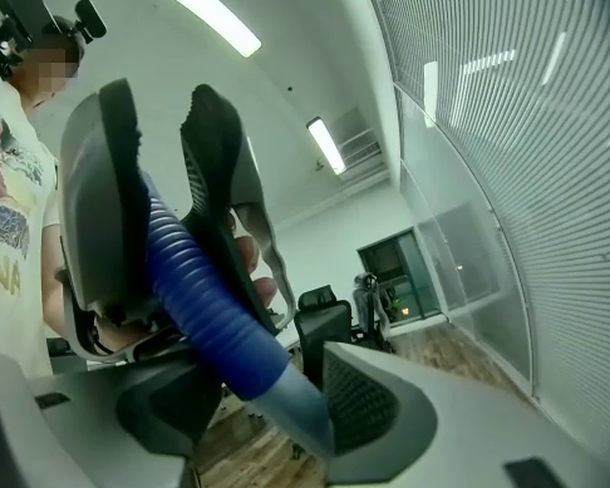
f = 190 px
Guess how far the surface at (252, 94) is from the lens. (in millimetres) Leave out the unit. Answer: 2141
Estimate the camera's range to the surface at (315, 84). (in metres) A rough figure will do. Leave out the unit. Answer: 2.35
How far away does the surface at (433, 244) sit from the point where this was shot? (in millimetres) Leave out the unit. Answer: 2651
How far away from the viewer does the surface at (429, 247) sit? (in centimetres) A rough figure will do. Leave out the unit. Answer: 293
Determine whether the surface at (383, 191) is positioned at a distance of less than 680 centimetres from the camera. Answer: yes
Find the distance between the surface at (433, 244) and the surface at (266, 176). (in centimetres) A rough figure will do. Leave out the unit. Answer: 313
